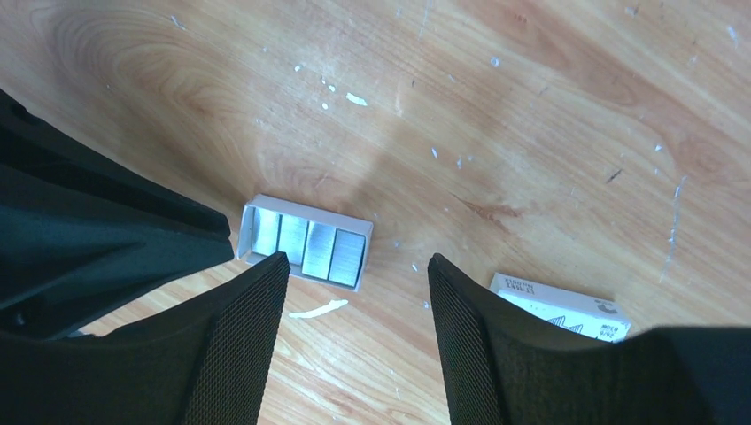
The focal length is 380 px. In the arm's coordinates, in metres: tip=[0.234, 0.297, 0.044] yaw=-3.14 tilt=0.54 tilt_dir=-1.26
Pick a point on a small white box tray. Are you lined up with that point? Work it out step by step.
Small white box tray: at (365, 231)
Where the gripper would land: (365, 242)
Offset right in the image ~ 0.000 m
Offset up in the image ~ 0.004 m
Image right, in the arm's axes = (cos(yaw), sin(yaw)) = (cos(-3.14), sin(-3.14)) = (-1.000, -0.002)
Image up, in the arm's axes = (-sin(yaw), cos(yaw)) = (0.002, -1.000)
Move = offset right * image right + offset up * image up = 0.000 * (-1.000, -0.002) + 0.004 * (0.002, -1.000) = (0.000, -0.004) m
New position = tip + move = (0.234, 0.297) + (0.000, -0.004) = (0.234, 0.293) m
Length of the move = sqrt(0.000**2 + (-0.004)**2) = 0.004 m
Lined up (within 0.02 m)? 0.004 < 0.02, so yes
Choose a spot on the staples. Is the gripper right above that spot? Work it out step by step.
Staples: at (305, 241)
Where the gripper would land: (365, 242)
Offset right in the image ~ -0.027 m
Offset up in the image ~ -0.002 m
Image right, in the arm's axes = (cos(yaw), sin(yaw)) = (cos(-3.14), sin(-3.14)) = (-1.000, -0.002)
Image up, in the arm's axes = (-sin(yaw), cos(yaw)) = (0.002, -1.000)
Move = offset right * image right + offset up * image up = -0.027 * (-1.000, -0.002) + (-0.002) * (0.002, -1.000) = (0.027, 0.002) m
New position = tip + move = (0.234, 0.297) + (0.027, 0.002) = (0.261, 0.299) m
Length of the move = sqrt(0.027**2 + 0.002**2) = 0.027 m
Lined up (within 0.02 m)? 0.027 >= 0.02, so no
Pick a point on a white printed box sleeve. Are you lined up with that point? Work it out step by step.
White printed box sleeve: at (558, 305)
Where the gripper would land: (365, 242)
Offset right in the image ~ 0.082 m
Offset up in the image ~ -0.021 m
Image right, in the arm's axes = (cos(yaw), sin(yaw)) = (cos(-3.14), sin(-3.14)) = (-1.000, -0.002)
Image up, in the arm's axes = (-sin(yaw), cos(yaw)) = (0.002, -1.000)
Move = offset right * image right + offset up * image up = 0.082 * (-1.000, -0.002) + (-0.021) * (0.002, -1.000) = (-0.082, 0.021) m
New position = tip + move = (0.234, 0.297) + (-0.082, 0.021) = (0.152, 0.318) m
Length of the move = sqrt((-0.082)**2 + 0.021**2) = 0.085 m
Lined up (within 0.02 m)? 0.085 >= 0.02, so no
